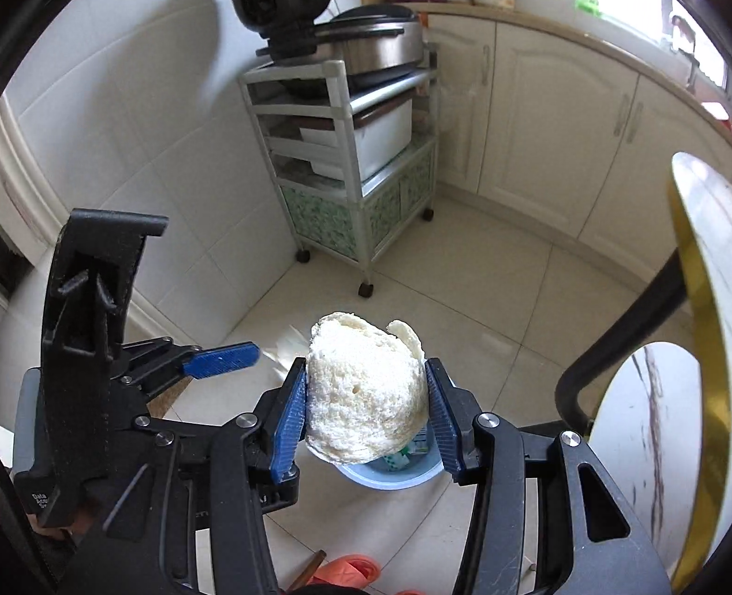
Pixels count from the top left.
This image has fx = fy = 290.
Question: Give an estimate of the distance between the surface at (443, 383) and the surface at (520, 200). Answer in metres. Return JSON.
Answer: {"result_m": 1.056}

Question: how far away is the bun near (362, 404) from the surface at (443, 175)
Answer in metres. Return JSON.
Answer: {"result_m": 1.135}

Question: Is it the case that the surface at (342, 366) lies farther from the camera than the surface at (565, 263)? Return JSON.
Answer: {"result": false}

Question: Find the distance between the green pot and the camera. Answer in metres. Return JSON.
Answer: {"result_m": null}

